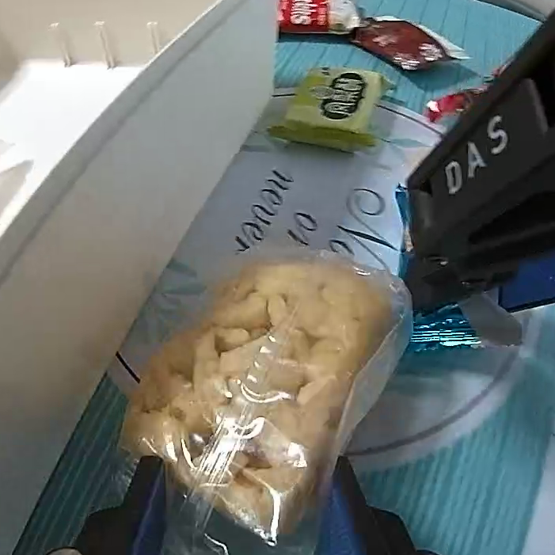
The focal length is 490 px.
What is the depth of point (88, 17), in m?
0.239
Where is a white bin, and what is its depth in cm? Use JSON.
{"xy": [123, 66], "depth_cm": 26.6}
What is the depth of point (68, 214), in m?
0.115
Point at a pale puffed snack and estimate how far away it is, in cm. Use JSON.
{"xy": [250, 403], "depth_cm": 12.0}
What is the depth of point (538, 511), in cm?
14.1
